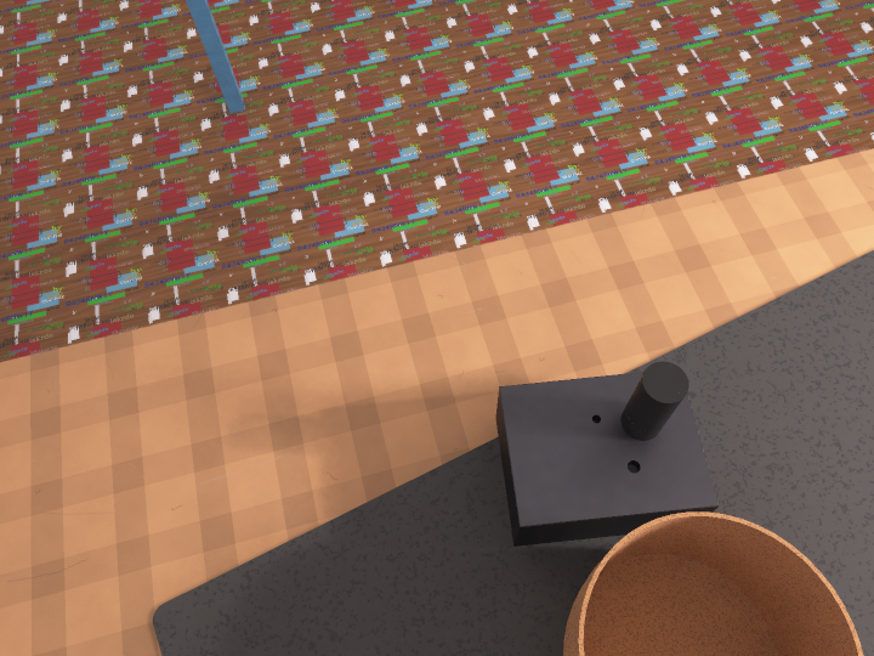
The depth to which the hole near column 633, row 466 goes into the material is 0.7 cm.
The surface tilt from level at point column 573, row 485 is 0°.
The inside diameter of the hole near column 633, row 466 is 0.7 cm.
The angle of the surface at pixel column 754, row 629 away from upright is 90°.
